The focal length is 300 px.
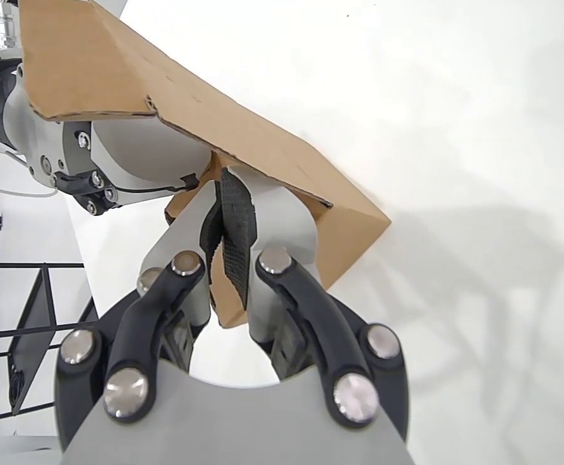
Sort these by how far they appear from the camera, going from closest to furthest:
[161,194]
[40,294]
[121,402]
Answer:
[121,402] < [161,194] < [40,294]

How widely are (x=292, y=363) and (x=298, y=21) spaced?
0.254m

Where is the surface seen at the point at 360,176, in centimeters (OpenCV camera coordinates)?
(4.8, -3.5, 19.6)

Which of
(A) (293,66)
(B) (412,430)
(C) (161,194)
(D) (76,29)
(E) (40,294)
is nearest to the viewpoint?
(D) (76,29)

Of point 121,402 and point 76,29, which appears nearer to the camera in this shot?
point 121,402

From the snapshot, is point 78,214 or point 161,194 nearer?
point 161,194

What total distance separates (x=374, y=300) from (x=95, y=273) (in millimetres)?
370

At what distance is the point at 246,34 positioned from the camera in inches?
10.46

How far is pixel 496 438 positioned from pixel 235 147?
17.4cm

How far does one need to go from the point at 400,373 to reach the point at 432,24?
19.3cm

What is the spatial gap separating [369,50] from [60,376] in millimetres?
227

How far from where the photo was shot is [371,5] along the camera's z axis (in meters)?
0.194

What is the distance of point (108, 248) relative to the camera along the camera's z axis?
38.2 cm

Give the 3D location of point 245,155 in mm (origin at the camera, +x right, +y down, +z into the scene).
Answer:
(-13, -25, 98)

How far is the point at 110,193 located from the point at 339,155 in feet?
0.470

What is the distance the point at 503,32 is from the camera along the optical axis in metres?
0.150

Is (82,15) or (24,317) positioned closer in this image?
(82,15)

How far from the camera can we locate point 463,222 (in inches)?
6.44

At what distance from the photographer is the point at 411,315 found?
0.579ft

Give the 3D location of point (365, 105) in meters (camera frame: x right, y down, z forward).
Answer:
(0.053, -0.082, 0.196)

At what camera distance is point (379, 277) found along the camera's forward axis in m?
0.187

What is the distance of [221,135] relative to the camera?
0.096m

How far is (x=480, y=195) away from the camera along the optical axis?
0.159m
